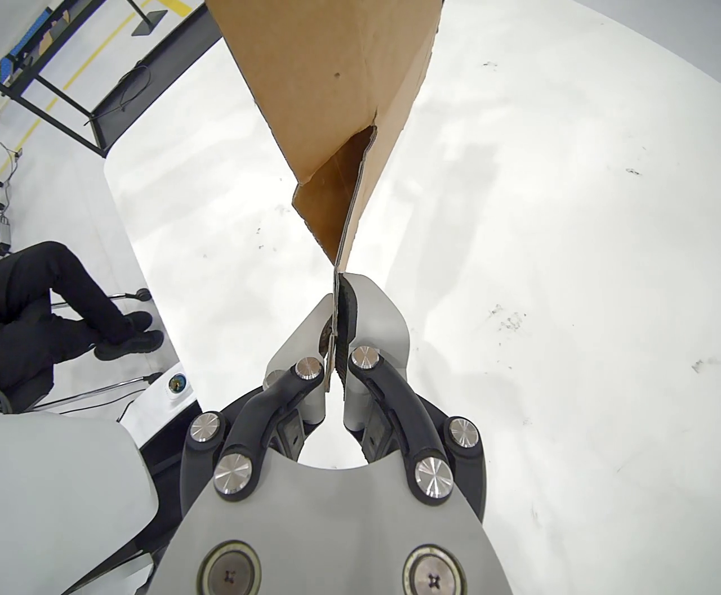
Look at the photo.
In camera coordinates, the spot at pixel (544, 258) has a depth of 21.1 centimetres.
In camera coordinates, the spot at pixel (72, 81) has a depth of 229.6 centimetres.
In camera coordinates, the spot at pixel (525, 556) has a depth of 17.0 centimetres.
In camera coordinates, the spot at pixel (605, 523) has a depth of 15.8 centimetres.
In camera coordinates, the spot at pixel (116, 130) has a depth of 113.5 centimetres.
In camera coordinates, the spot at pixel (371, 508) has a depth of 5.3 centimetres.
